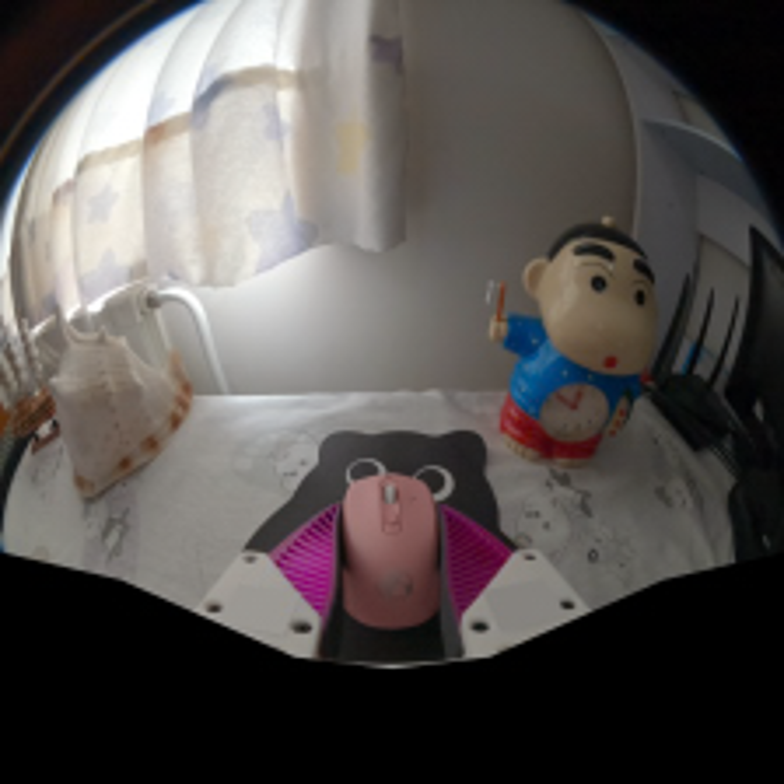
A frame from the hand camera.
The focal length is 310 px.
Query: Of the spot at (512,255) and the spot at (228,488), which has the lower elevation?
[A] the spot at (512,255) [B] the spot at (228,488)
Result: B
